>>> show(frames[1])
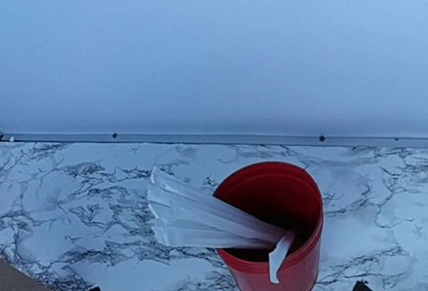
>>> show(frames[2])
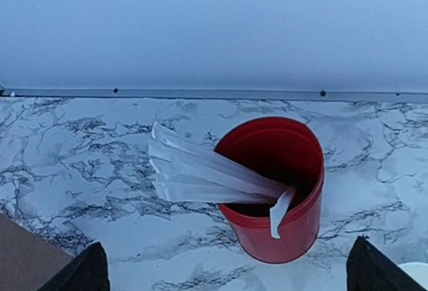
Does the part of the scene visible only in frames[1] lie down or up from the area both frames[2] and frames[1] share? Up.
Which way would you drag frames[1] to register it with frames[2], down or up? Up.
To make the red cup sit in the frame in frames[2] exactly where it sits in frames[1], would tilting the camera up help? Yes.
